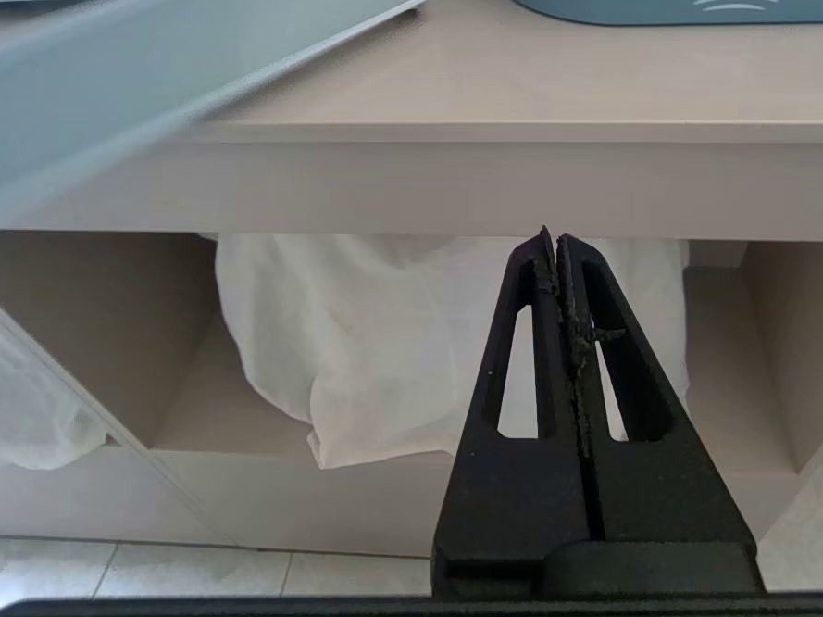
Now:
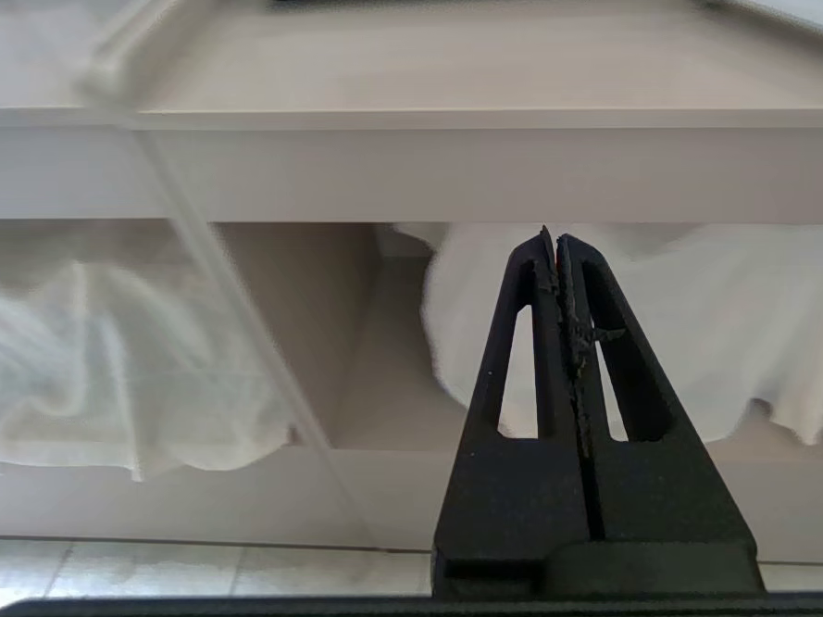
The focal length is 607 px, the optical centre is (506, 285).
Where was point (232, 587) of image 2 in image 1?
[99, 584]
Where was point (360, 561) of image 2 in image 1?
[226, 560]
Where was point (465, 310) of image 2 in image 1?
[254, 316]
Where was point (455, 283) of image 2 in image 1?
[239, 288]
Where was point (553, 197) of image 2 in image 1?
[224, 210]
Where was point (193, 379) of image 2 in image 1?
[12, 379]
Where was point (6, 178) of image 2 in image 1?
out of view
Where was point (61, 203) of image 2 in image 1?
out of view
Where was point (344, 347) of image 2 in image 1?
[171, 349]
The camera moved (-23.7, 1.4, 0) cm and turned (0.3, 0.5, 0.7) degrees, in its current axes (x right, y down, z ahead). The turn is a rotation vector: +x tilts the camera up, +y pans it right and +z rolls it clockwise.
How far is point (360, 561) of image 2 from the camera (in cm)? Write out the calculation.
Same point in image 1: (226, 560)
Lens distortion: small
Without the rotation = (226, 560) rotated by (-0.3, -0.5, -0.7) degrees = (222, 568)
Shift in x = 222 - 360 = -138 px
Pixels from centre = 222 - 506 = -284 px
Depth = (focal length * move right - pixels from centre * move ahead) / shift = (607 * (-23.7) - (-284) * 0) / (-138) = (-14385.9 - 0) / (-138) = -14385.9 / (-138) = 104.2 cm
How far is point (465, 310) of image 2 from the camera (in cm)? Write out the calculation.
Same point in image 1: (254, 316)
Lens distortion: small
Without the rotation = (254, 316) rotated by (-0.3, -0.5, -0.7) degrees = (248, 322)
Shift in x = 248 - 465 = -217 px
Pixels from centre = 248 - 506 = -258 px
Depth = (focal length * move right - pixels from centre * move ahead) / shift = (607 * (-23.7) - (-258) * 0) / (-217) = (-14385.9 - 0) / (-217) = -14385.9 / (-217) = 66.3 cm
